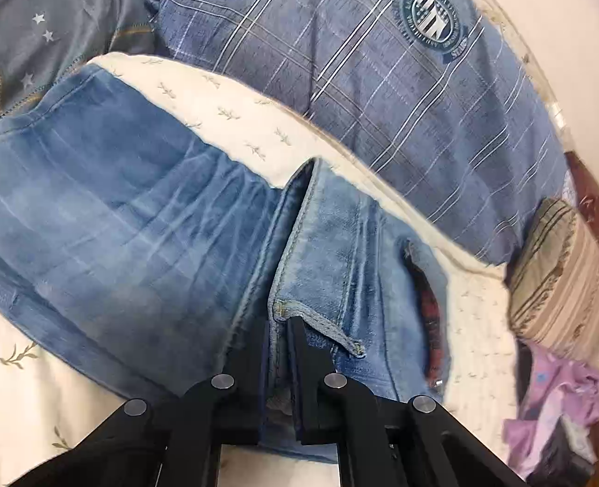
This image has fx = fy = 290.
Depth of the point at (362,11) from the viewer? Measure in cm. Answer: About 31.9 centimetres from the camera.
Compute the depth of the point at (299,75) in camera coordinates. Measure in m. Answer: About 0.370 metres.
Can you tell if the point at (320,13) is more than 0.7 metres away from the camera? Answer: No
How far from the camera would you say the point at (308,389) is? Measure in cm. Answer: The point at (308,389) sits about 7.6 centimetres away.
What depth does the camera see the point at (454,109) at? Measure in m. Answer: 0.388 metres.
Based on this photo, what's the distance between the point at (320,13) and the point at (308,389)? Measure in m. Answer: It's about 0.441 metres.
